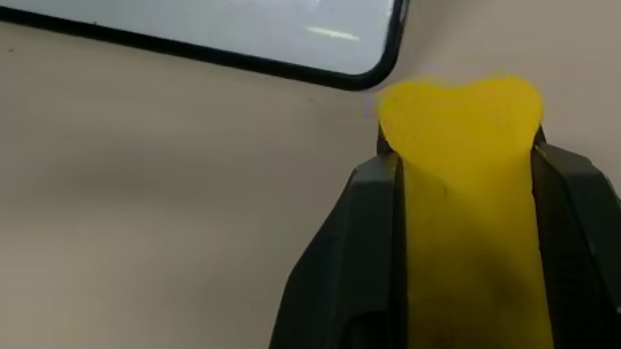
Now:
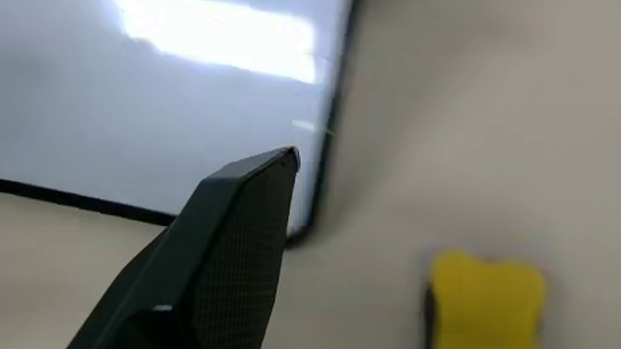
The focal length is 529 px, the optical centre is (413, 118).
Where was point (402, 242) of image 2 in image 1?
hidden
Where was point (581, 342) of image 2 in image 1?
out of view
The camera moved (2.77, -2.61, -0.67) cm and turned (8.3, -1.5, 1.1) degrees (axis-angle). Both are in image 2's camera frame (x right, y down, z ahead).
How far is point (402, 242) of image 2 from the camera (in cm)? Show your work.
In image 1: hidden, so can't triangulate
Depth by eye ≈ 18.2 cm
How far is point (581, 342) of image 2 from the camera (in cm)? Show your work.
In image 1: out of view, so can't triangulate
Depth by eye ≈ 15.9 cm
